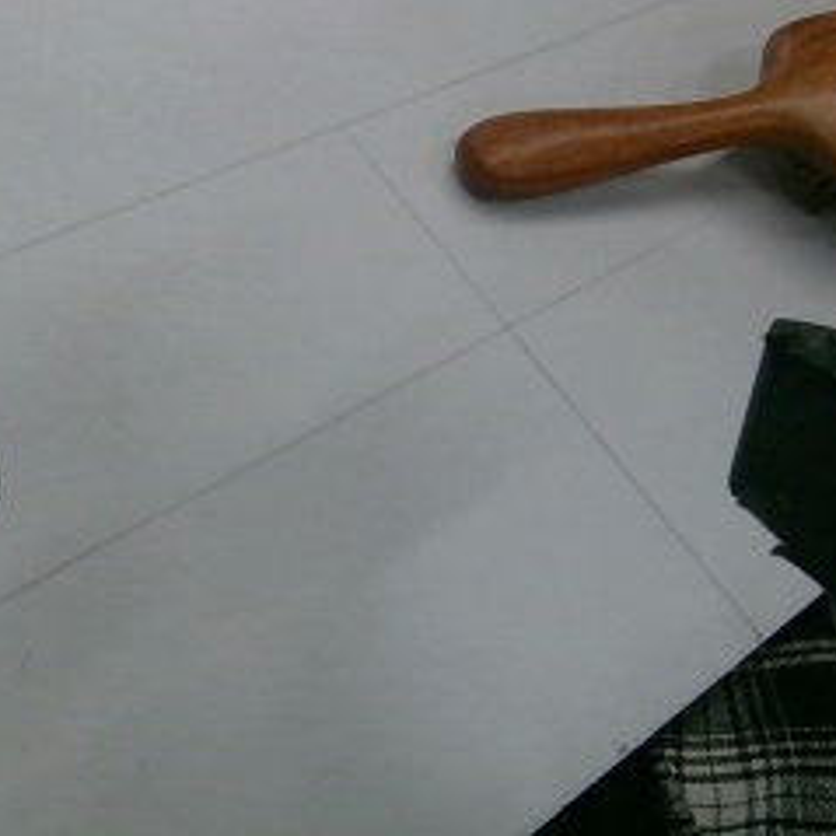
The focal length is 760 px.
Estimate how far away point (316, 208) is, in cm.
24.0
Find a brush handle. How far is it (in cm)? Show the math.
Position in the image: (529, 155)
Opposite edges: (456, 161), (783, 129)
Apparent size = √((783 − 456)² + (161 − 129)²) = 329 px
Actual size ≈ 10.4 cm
Depth = focal length × actual size ÷ apparent size = 760 × 10.4 ÷ 329 = 24.0 cm
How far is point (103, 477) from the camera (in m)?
0.191
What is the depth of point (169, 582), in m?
0.181
